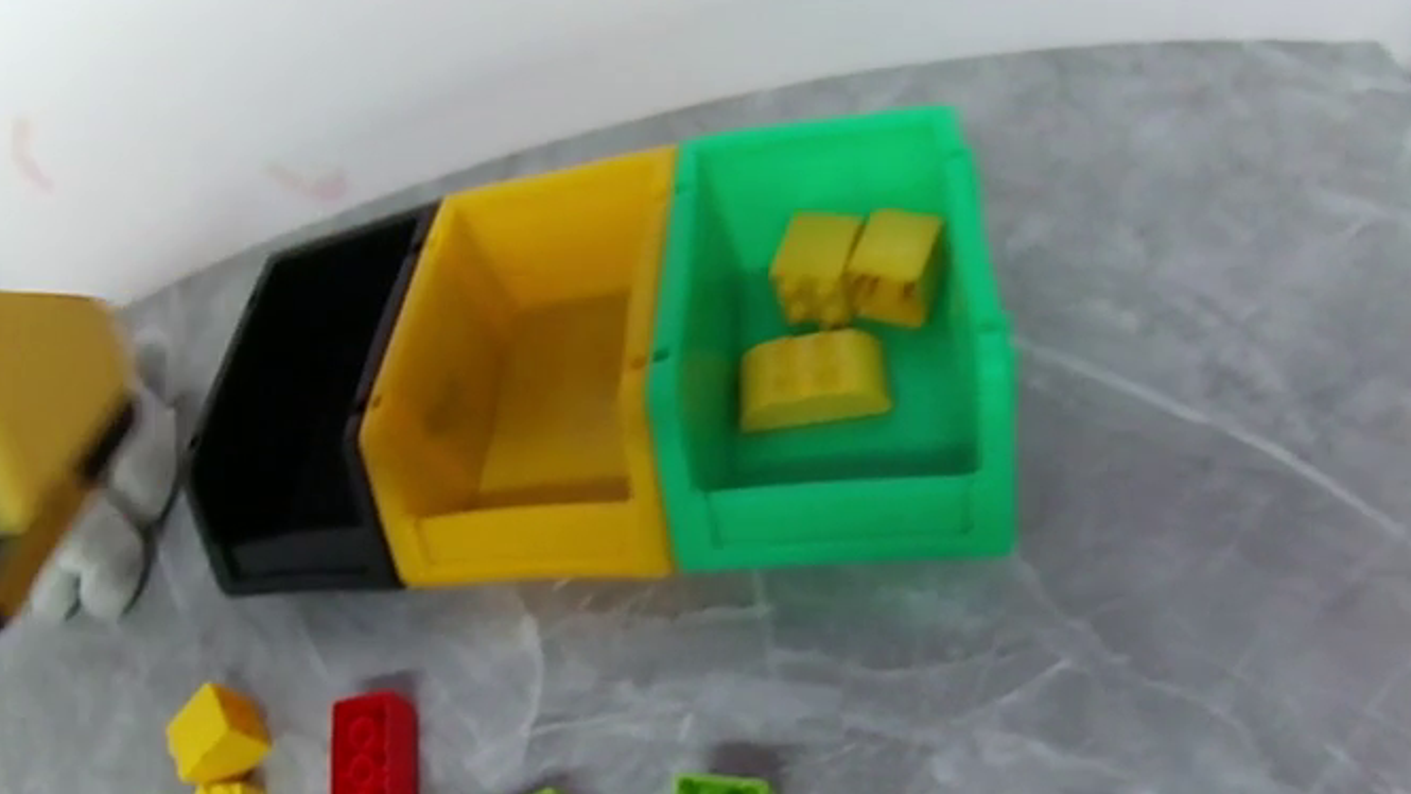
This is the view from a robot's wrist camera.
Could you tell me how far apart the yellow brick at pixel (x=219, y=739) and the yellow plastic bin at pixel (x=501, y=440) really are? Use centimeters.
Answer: ~19.5 centimetres.
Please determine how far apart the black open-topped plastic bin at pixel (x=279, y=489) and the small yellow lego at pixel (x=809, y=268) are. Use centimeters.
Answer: ~28.9 centimetres.
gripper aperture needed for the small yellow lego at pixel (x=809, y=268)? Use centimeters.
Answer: ~3.1 centimetres.
